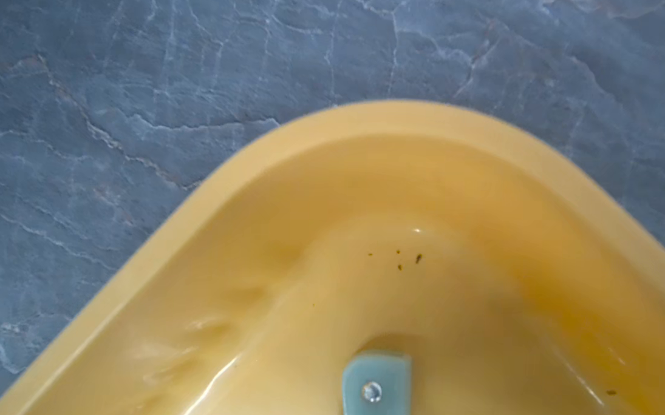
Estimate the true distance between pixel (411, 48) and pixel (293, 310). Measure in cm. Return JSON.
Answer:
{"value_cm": 9.6}
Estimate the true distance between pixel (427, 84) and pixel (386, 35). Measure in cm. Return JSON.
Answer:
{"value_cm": 2.3}
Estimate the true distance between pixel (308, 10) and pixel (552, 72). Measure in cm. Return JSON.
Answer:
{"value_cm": 8.9}
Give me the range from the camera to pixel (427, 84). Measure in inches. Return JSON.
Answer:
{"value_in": 5.8}
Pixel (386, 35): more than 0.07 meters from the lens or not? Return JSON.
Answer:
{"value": true}
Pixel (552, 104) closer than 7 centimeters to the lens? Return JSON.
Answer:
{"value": false}
